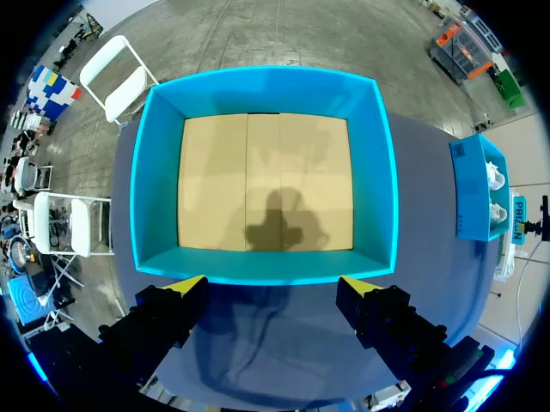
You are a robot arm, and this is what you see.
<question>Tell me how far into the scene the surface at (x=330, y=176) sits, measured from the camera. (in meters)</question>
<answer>Depth: 0.339 m.</answer>
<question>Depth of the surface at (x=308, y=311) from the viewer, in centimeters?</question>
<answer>Somewhere near 34.3 cm.</answer>
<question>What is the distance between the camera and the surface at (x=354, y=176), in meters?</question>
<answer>Approximately 0.329 m.</answer>
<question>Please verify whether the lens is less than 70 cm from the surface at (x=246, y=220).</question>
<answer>yes</answer>
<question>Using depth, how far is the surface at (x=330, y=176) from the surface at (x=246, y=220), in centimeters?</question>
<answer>roughly 18.3 cm</answer>
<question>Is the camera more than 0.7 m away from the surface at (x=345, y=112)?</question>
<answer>no</answer>
